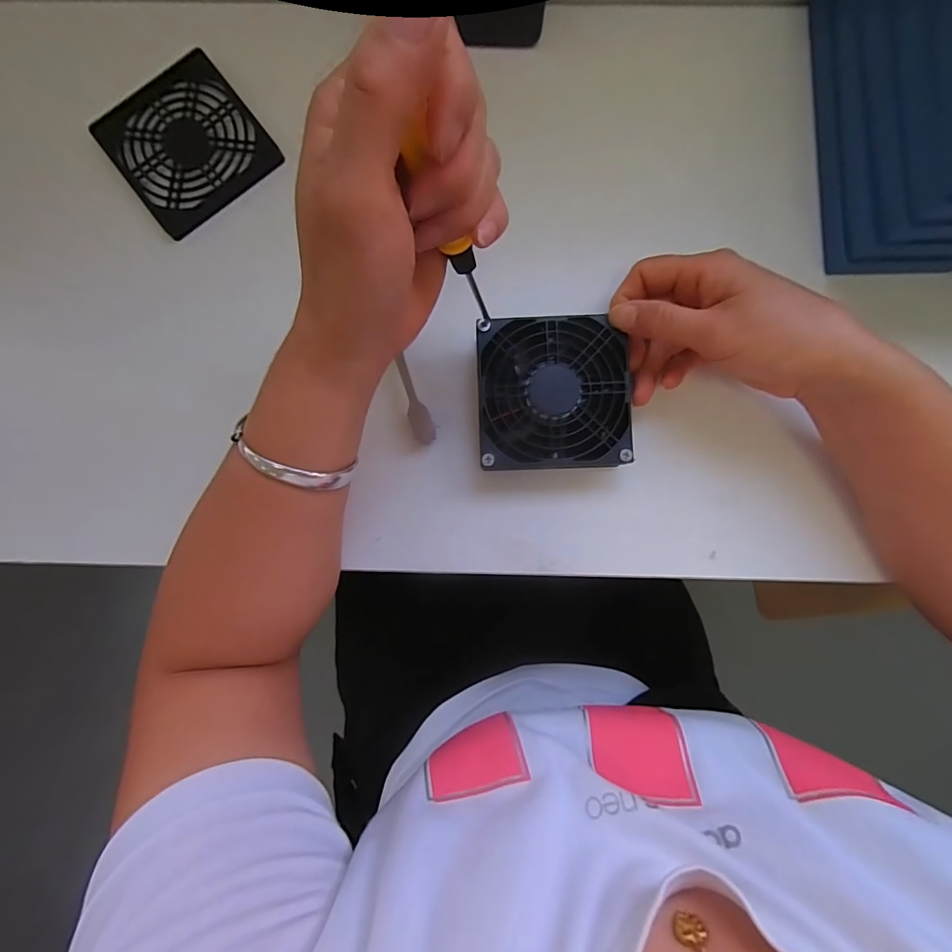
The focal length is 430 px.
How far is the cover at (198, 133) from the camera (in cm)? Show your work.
Opposite edges: (144, 85), (232, 202)
True span ≈ 10.1 cm
Apparent span = √((232 - 144)² + (202 - 85)²) = 146 px
Distance = focal length · true span / apparent span = 430 · 10.1 / 146 = 29.7 cm
